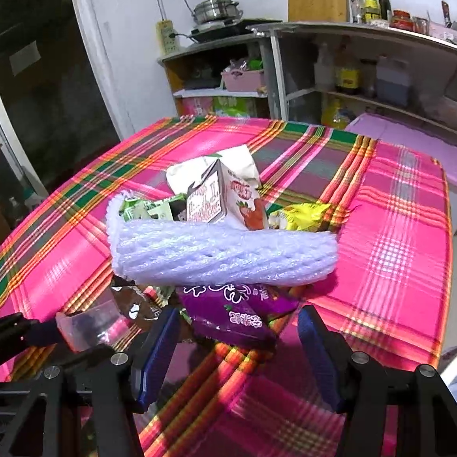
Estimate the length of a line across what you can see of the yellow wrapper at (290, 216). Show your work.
Physical size ≈ 3.9 cm
Opposite edges: (268, 216), (324, 216)
Size in the image = 324 − 268 = 56 px
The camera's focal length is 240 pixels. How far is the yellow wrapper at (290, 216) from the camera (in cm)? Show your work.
Depth = focal length × physical size ÷ size in the image = 240 × 3.9 ÷ 56 = 16.7 cm
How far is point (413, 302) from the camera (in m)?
0.131
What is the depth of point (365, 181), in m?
0.223
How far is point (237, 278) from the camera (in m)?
0.114
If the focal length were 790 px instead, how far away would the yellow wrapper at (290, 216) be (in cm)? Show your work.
Depth = focal length × physical size ÷ size in the image = 790 × 3.9 ÷ 56 = 55.0 cm
